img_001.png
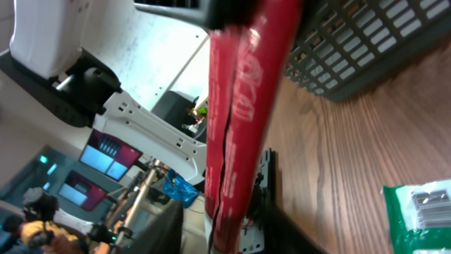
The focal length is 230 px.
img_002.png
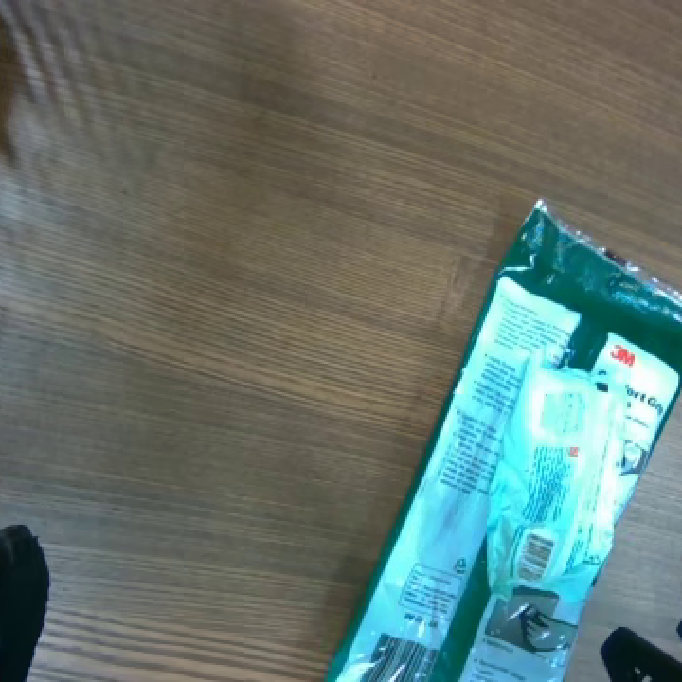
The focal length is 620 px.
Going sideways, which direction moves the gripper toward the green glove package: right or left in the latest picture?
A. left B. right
B. right
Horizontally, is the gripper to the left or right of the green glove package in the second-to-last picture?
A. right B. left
B. left
